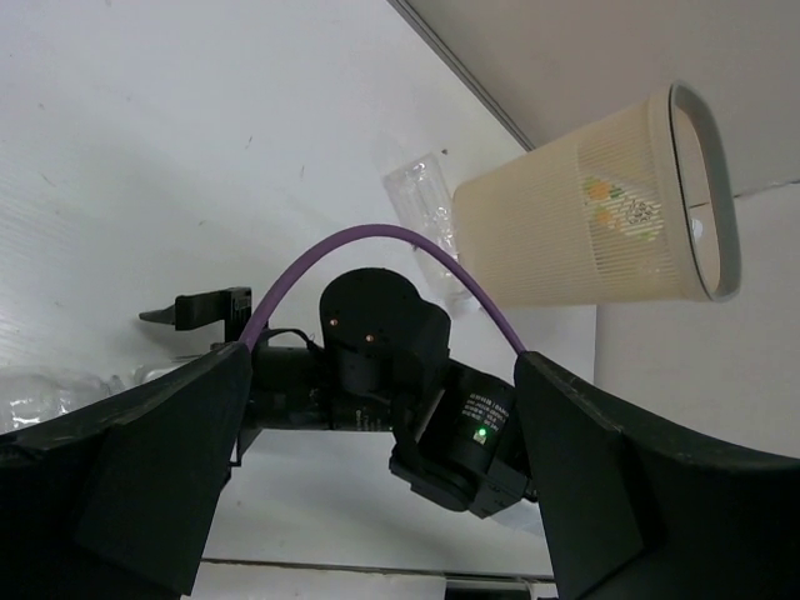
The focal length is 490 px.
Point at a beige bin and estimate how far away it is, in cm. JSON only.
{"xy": [615, 213], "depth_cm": 53.3}
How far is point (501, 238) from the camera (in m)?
0.65
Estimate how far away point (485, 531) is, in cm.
66.9
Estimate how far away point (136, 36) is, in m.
0.42
